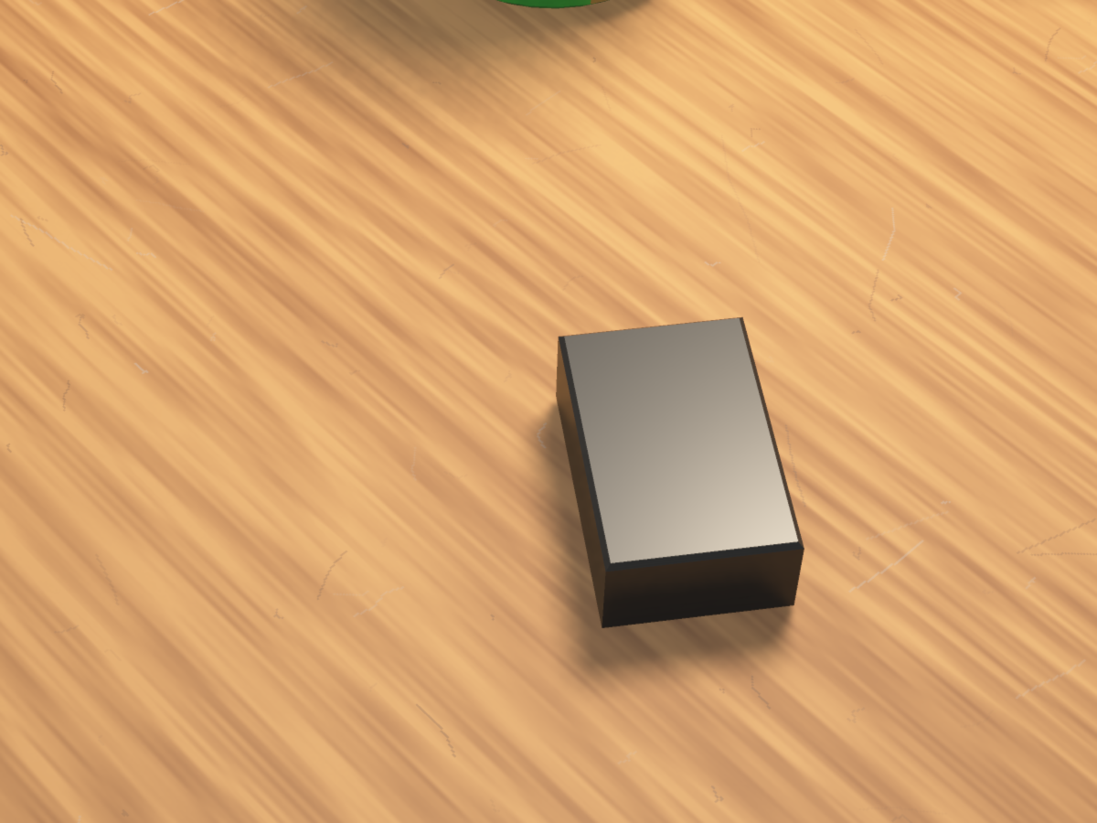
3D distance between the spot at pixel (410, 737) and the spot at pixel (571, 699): 3.2 cm
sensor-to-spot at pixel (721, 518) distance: 46.1 cm
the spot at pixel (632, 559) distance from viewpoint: 45.5 cm
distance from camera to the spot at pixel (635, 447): 47.2 cm
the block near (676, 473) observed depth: 46.8 cm
